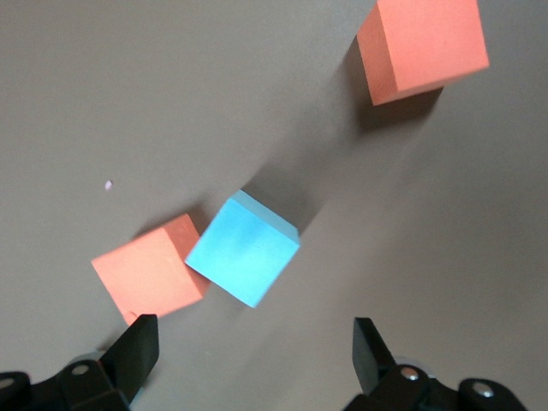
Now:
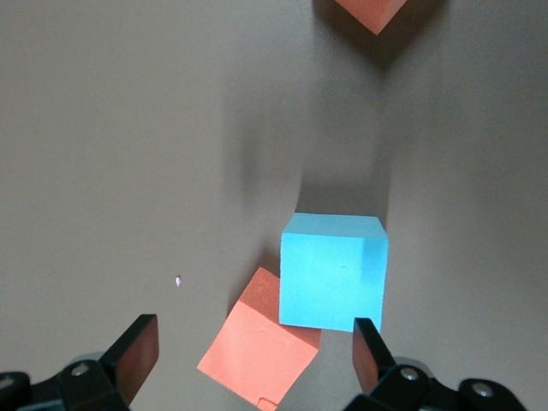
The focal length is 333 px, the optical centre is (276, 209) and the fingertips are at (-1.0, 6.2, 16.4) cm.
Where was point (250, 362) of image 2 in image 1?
[141, 279]
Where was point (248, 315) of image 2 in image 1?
[164, 243]
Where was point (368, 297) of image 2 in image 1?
[261, 278]
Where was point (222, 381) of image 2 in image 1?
[106, 283]
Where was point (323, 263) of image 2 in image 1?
[244, 236]
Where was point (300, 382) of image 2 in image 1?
[169, 315]
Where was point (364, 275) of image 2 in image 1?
[268, 260]
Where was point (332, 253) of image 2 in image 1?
[255, 232]
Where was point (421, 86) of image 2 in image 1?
[379, 159]
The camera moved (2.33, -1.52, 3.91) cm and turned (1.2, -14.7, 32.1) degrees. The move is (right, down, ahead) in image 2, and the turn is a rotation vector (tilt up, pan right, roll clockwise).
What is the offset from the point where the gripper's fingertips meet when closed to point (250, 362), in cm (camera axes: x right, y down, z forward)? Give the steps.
Same point in image 1: (141, 279)
Lens distortion: small
Without the rotation = (141, 279) rotated by (-1.2, 14.7, -32.1) degrees = (284, 318)
Disparity in y = 318 - 362 = -44 px
Pixels from centre = 318 - 209 = 109 px
Depth = (focal length · move down - pixels from centre · move ahead) / disparity = (333 · (-1.52) - 109 · 3.91) / (-44) = (-506.16 - 426.19) / (-44) = -932.35 / (-44) = 21.2 cm
Right of the camera = (x - centre x) · depth / focal length = (250 - 276) · 21.2 / 333 = -1.7 cm
Down from the camera = (y - centre y) · depth / focal length = (362 - 209) · 21.2 / 333 = 9.7 cm
Offset = (right, down, depth) - fingertips = (-1.7, 9.7, 21.2) - (-1.0, 6.2, 16.4) = (-0.7, 3.5, 4.8) cm
Would the fingertips close on that exact spot? no
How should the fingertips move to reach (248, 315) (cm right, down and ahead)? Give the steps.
Same point in image 1: (164, 243)
Lens distortion: small
Without the rotation = (164, 243) rotated by (-1.2, 14.7, -32.1) degrees = (284, 278)
Disparity in y = 278 - 315 = -37 px
Pixels from centre = 278 - 209 = 69 px
Depth = (focal length · move down - pixels from centre · move ahead) / disparity = (333 · (-1.52) - 69 · 3.91) / (-37) = (-506.16 - 269.79) / (-37) = -775.95 / (-37) = 21.0 cm
Right of the camera = (x - centre x) · depth / focal length = (248 - 276) · 21.0 / 333 = -1.8 cm
Down from the camera = (y - centre y) · depth / focal length = (315 - 209) · 21.0 / 333 = 6.7 cm
Offset = (right, down, depth) - fingertips = (-1.8, 6.7, 21.0) - (-1.0, 6.2, 16.4) = (-0.8, 0.5, 4.6) cm
Would the fingertips close on that exact spot? no
